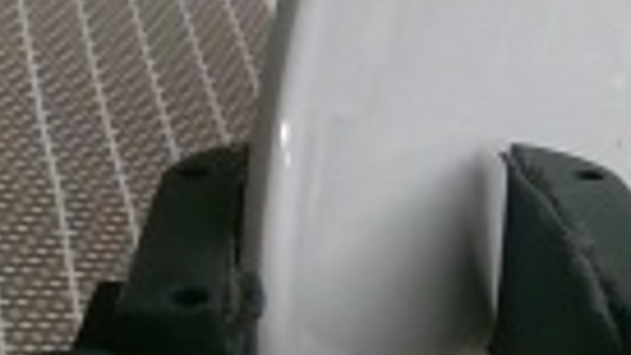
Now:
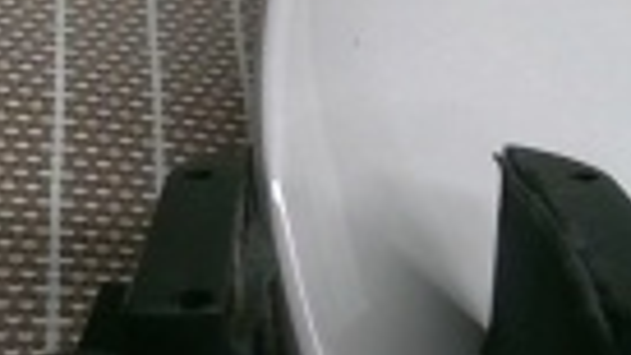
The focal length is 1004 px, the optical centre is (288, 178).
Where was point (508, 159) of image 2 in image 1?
on the gripper
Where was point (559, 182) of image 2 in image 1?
on the gripper
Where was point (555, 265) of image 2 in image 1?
on the gripper
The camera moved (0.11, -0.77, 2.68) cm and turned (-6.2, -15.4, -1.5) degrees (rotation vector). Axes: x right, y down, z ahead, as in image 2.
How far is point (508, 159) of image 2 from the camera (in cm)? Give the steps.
Same point in image 1: it moves with the camera, so can't triangulate
Estimated depth ≈ 9.8 cm
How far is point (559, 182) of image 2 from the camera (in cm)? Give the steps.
Same point in image 1: it moves with the camera, so can't triangulate
Estimated depth ≈ 9.2 cm
